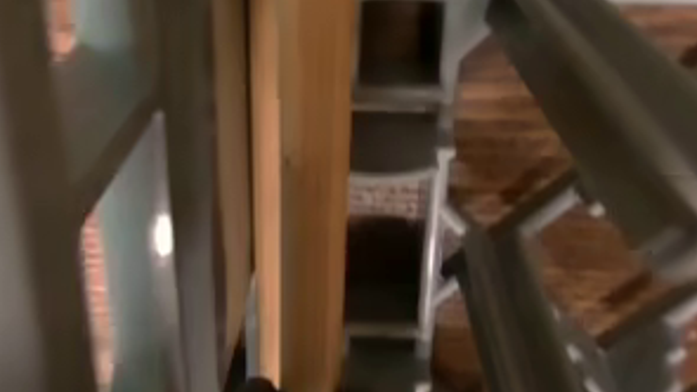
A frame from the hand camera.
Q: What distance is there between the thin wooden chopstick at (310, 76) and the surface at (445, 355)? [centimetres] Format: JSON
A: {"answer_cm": 11.9}
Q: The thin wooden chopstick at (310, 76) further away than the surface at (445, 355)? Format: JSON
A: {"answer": false}
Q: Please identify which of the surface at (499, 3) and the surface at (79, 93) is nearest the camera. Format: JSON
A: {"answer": "surface at (79, 93)"}
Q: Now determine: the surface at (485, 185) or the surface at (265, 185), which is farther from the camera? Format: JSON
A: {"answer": "surface at (485, 185)"}
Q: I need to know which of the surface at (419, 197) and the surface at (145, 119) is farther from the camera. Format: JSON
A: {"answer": "surface at (419, 197)"}
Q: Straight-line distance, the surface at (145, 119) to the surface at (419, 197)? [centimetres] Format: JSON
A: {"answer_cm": 8.2}
